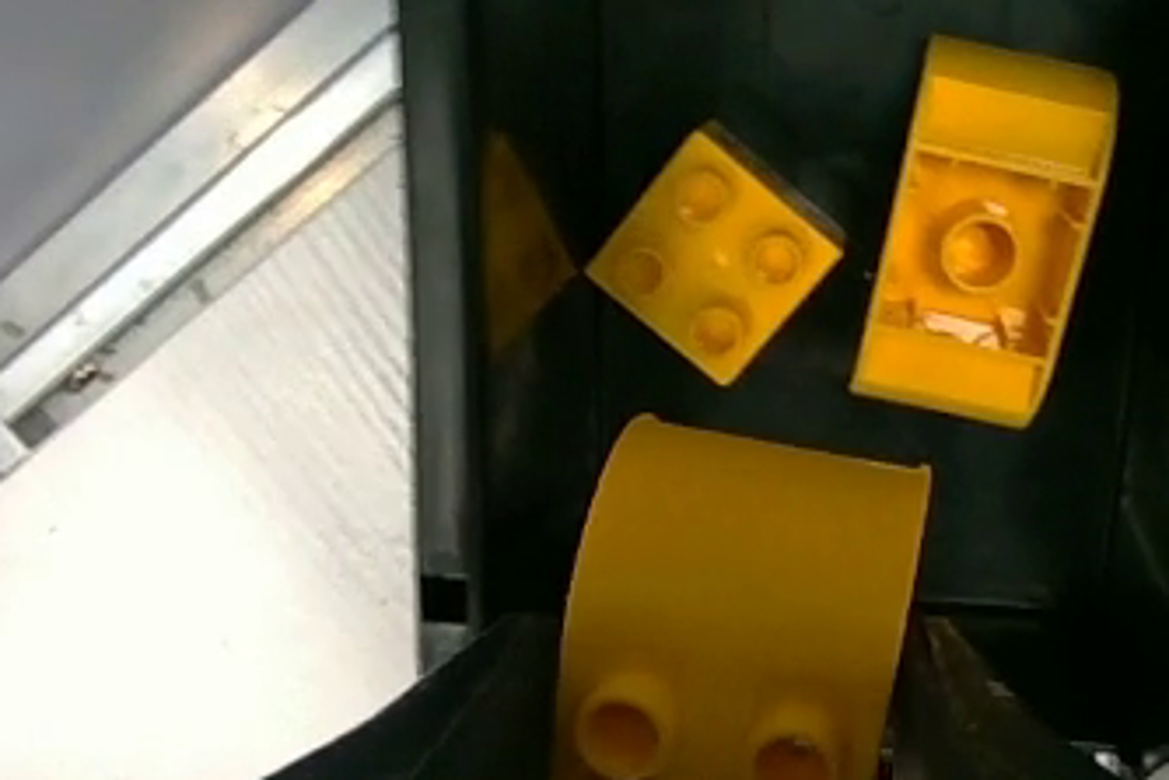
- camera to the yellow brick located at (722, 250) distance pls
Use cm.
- 23.1 centimetres
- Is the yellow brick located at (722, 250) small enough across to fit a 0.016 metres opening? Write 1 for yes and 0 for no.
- 0
